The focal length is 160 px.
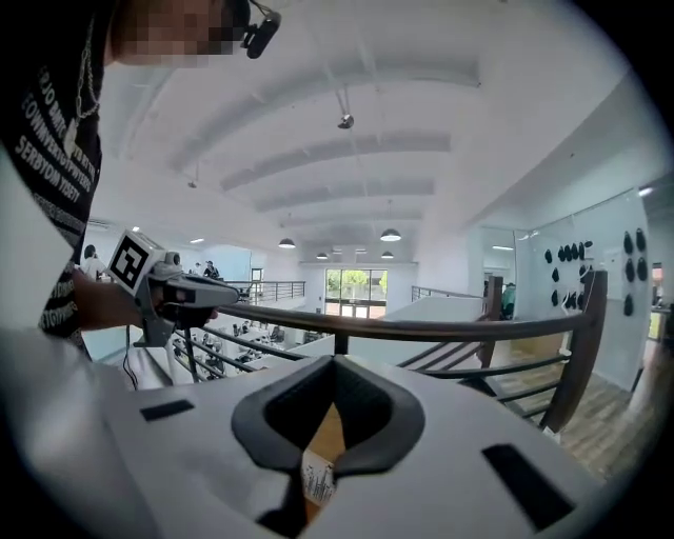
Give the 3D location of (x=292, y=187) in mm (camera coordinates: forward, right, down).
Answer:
(3987, -1256, -2443)

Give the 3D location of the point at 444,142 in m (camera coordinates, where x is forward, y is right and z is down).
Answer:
(2.093, 1.978, -2.471)

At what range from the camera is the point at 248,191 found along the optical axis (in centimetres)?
392.8

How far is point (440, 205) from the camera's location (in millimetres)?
3129

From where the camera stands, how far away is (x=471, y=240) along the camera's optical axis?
7.996 ft

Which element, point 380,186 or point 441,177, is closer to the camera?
point 441,177

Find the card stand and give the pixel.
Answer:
(318, 480)

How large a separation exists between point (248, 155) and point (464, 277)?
5026mm

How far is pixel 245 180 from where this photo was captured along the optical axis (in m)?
3.314

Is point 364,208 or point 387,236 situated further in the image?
point 364,208

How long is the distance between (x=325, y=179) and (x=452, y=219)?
9.899ft

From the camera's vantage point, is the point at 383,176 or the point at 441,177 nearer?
the point at 441,177

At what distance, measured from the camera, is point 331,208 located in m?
4.884

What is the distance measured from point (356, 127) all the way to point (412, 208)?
3.118 m

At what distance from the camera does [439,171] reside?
2.837 meters

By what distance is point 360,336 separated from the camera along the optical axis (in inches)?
25.19

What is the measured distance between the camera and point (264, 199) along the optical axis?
14.782 feet

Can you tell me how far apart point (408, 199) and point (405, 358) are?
13.126 feet
